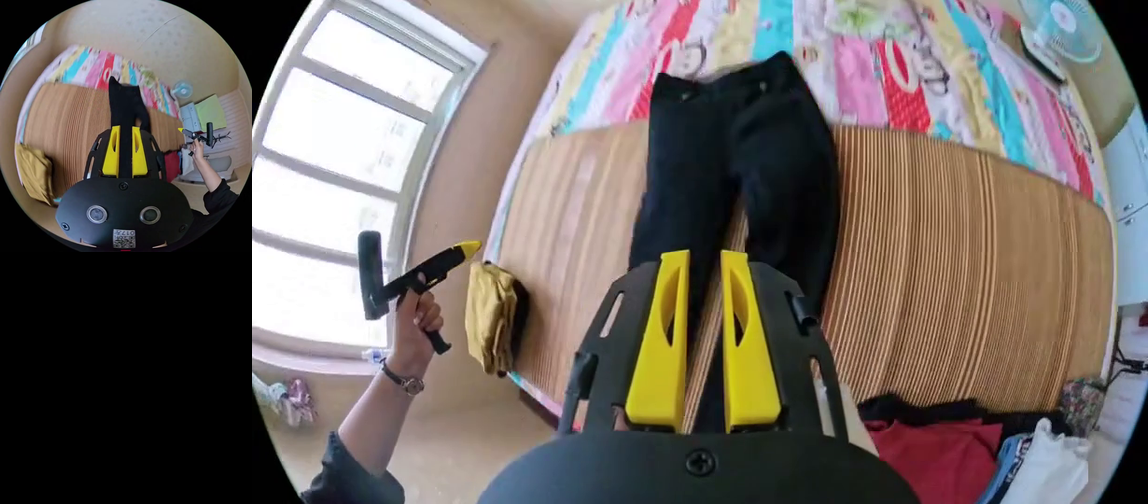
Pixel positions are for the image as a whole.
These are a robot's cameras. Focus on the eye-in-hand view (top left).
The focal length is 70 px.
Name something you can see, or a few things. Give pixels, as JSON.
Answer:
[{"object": "pants", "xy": [123, 105]}]

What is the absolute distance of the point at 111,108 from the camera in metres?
0.496

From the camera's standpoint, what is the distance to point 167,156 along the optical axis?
66.8 centimetres

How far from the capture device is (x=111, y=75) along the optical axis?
530 mm
